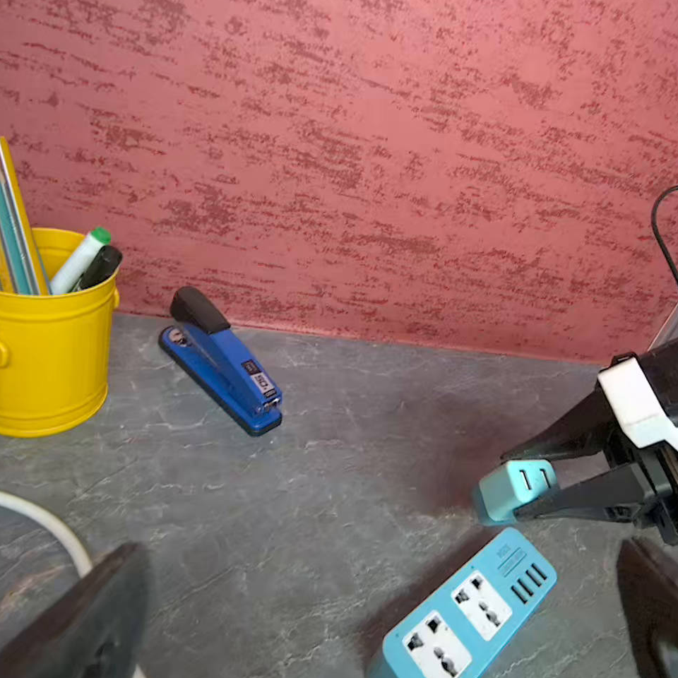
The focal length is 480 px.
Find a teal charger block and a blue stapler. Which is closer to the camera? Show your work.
Teal charger block: at (517, 483), depth ≈ 30.2 cm
Blue stapler: at (201, 342), depth ≈ 44.1 cm
Depths: 30.2 < 44.1
Closer to the camera: teal charger block
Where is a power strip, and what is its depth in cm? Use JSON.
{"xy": [437, 651], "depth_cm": 29.3}
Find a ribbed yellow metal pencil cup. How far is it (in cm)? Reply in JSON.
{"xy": [37, 342], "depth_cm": 31.7}
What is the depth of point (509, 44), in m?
0.497
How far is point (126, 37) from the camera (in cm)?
40.4
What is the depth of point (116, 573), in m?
0.085
